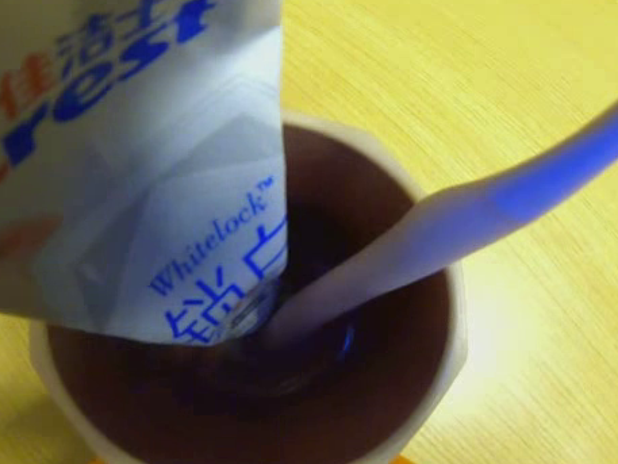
### How far away from the viewer does point [96, 425] sit?
A. 0.038 m B. 0.023 m C. 0.063 m
C

### Point [207, 309] is it farther from camera than point [432, 41]?
A. Yes B. No
B

### distance camera point [610, 313]
A. 0.103 m B. 0.359 m C. 0.192 m
C

